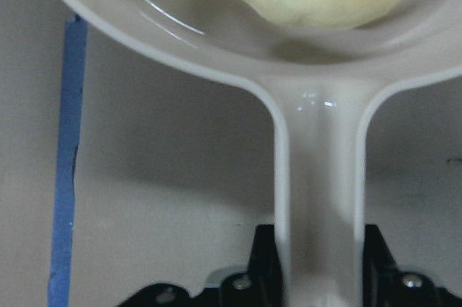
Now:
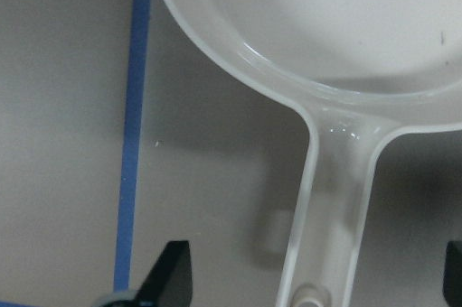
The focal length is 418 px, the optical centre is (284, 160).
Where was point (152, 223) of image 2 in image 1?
out of view
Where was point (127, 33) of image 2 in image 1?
out of view
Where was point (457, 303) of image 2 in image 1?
on the gripper
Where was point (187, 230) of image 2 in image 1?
out of view
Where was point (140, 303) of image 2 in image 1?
on the gripper
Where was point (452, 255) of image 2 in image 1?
on the gripper
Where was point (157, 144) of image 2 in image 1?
out of view
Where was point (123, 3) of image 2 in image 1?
out of view
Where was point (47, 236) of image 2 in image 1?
out of view
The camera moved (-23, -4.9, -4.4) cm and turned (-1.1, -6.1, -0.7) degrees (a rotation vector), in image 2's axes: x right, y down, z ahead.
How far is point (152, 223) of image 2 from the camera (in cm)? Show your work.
In image 1: out of view, so can't triangulate
Estimated depth ≈ 25.7 cm
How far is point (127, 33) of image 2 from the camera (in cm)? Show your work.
In image 1: out of view, so can't triangulate
Estimated depth ≈ 24.6 cm
